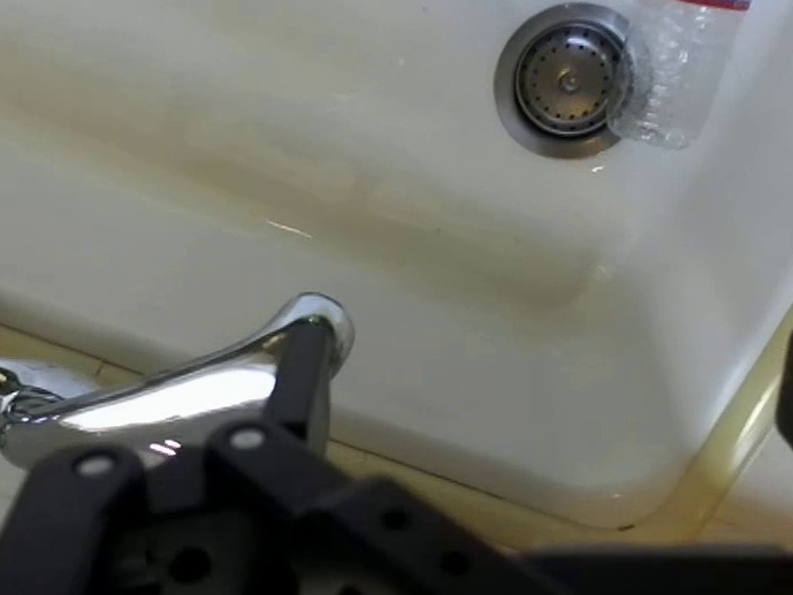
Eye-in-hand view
<question>What does the drain seen at x=566, y=61 measure across?</question>
<answer>9.2cm</answer>
<question>camera to the drain seen at x=566, y=61 distance pls</question>
<answer>60.6cm</answer>
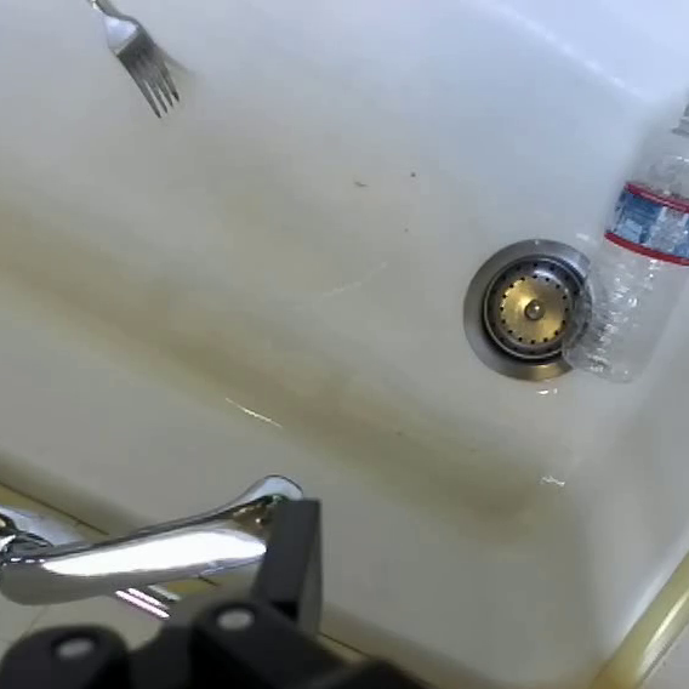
<question>camera to the drain seen at x=529, y=280 distance pls</question>
<answer>69.5cm</answer>
